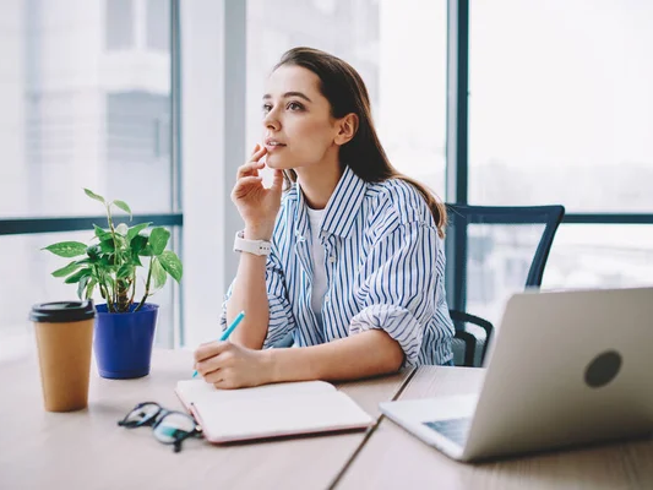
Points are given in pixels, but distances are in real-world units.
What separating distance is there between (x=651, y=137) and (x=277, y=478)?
255cm

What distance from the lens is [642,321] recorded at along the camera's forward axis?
0.75 meters

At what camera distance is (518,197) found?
2891 millimetres

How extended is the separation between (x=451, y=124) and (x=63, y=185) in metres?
1.67

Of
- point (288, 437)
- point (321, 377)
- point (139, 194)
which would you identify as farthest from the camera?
point (139, 194)

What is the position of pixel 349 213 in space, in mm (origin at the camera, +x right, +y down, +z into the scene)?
(55, -74, 1525)

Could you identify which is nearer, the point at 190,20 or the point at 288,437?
the point at 288,437

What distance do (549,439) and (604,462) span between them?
0.22 feet

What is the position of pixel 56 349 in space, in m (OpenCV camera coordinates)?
(-0.39, 0.15, 0.94)

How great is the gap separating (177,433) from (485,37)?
100 inches

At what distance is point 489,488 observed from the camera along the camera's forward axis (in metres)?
0.70

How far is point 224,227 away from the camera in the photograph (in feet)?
8.62

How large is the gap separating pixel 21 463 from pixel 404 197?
3.14ft

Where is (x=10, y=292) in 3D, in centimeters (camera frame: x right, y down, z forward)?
(-103, 15, 209)

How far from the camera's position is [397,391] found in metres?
1.08

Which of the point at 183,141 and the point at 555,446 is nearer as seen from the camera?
the point at 555,446

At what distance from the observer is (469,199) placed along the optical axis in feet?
9.64

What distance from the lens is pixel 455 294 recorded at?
189cm

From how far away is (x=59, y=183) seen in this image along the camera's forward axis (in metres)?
2.23

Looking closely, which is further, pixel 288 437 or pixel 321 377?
pixel 321 377

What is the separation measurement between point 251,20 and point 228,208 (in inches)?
33.2

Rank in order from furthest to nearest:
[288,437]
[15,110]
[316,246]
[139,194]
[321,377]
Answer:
[139,194] → [15,110] → [316,246] → [321,377] → [288,437]

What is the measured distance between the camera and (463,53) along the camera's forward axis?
2892 millimetres
